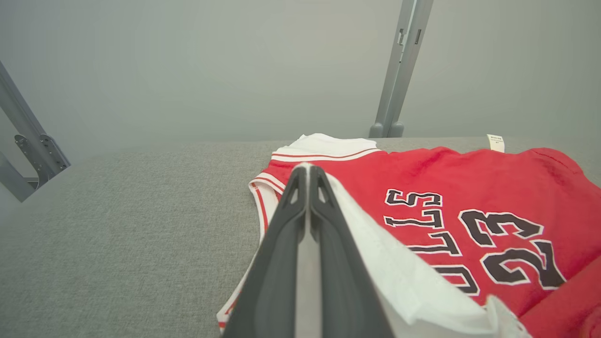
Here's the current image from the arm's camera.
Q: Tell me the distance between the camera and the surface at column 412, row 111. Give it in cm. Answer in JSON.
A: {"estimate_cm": 70.1}
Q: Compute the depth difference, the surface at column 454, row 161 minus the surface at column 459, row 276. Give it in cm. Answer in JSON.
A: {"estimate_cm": 12.7}
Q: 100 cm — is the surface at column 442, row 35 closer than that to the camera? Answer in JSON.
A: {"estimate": true}
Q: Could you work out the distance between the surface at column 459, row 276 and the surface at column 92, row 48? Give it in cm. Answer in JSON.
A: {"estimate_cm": 78.6}
